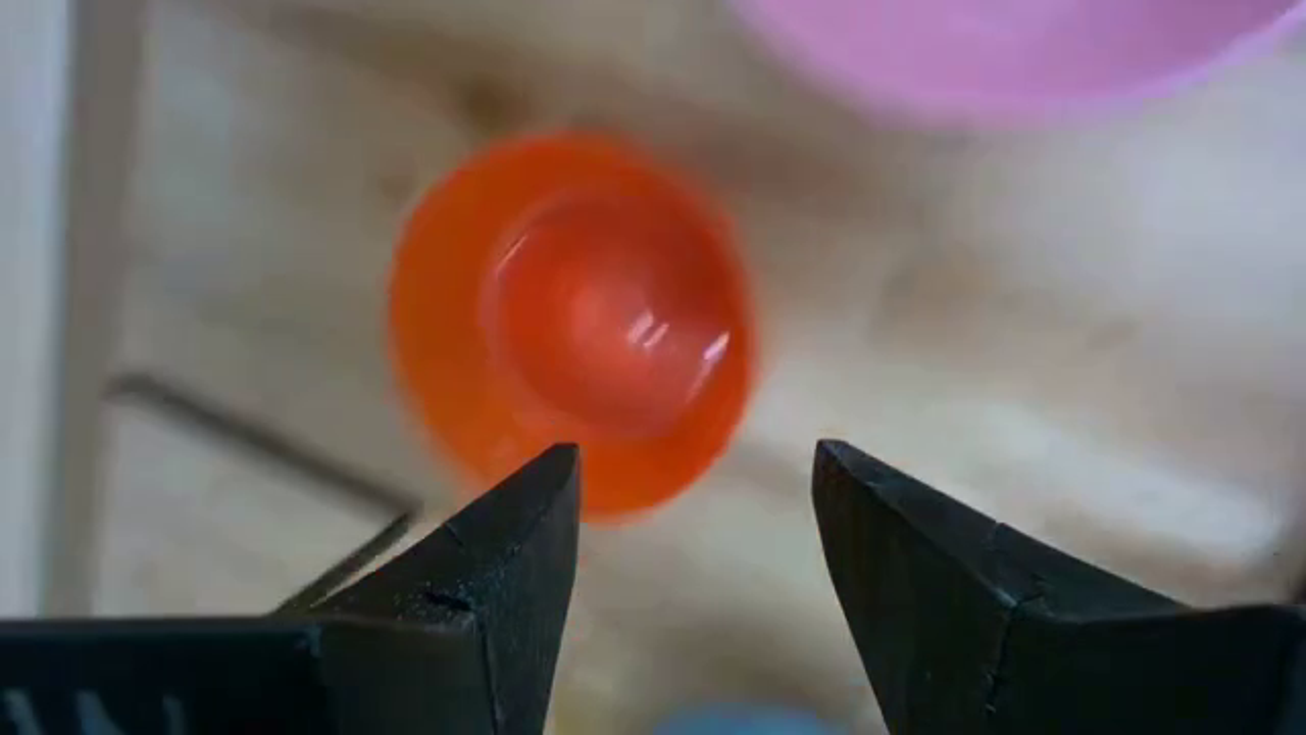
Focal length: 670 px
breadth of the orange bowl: 129 mm
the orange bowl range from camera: 251 mm
